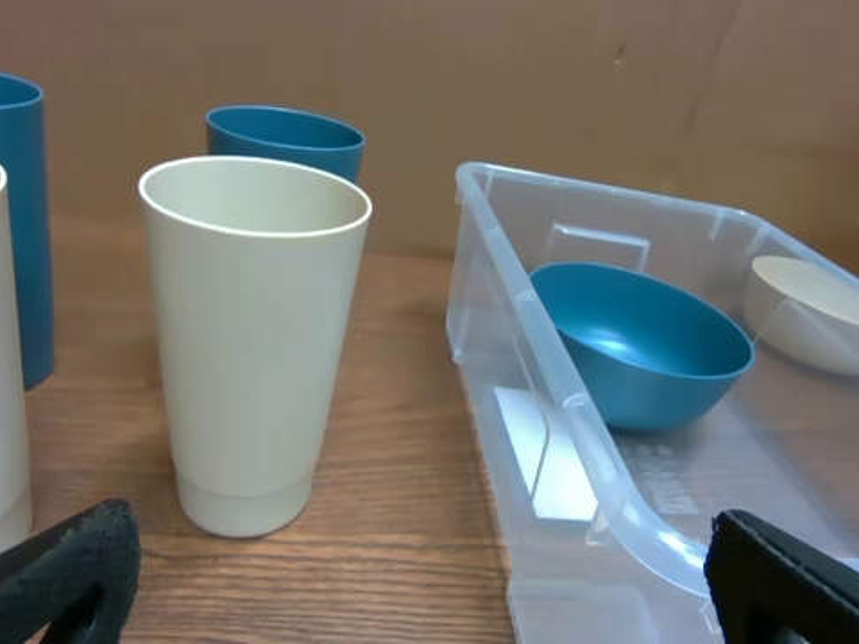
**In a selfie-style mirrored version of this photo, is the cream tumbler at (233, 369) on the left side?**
No.

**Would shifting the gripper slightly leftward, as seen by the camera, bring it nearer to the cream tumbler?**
Yes.

